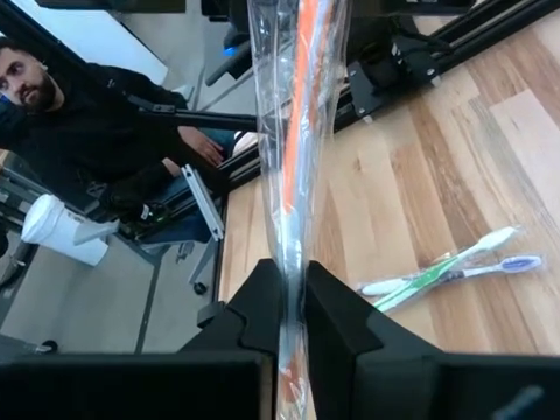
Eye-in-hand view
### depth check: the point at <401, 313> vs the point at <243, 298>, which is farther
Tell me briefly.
Farther: the point at <401, 313>

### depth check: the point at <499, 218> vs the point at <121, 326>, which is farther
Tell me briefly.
Farther: the point at <121, 326>

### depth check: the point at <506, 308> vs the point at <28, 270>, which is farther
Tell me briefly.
Farther: the point at <28, 270>

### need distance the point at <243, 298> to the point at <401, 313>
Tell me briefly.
Close to 0.377 m.

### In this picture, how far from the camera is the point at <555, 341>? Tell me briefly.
0.326 m from the camera.

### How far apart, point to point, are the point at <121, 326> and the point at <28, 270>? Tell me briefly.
1.282 m

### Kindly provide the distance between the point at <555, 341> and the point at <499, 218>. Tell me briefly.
Around 0.127 m.

